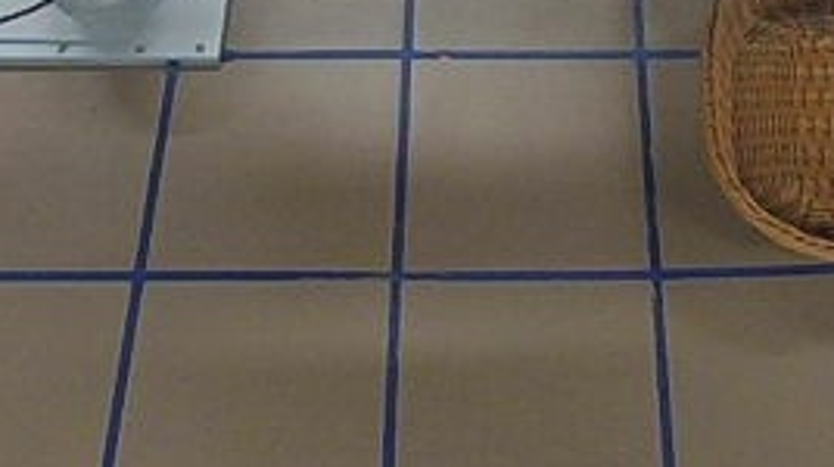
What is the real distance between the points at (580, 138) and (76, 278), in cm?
49.3
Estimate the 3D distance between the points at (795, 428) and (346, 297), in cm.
41.4
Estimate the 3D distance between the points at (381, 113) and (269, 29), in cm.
16.0
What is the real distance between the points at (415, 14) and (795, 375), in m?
0.52
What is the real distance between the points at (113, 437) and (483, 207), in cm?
38.4
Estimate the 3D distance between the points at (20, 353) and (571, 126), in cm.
54.9
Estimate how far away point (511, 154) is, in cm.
112.7
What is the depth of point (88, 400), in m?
1.01
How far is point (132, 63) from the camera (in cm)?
117.8
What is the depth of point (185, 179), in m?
1.12
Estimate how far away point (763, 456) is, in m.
0.98
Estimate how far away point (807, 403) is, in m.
1.00
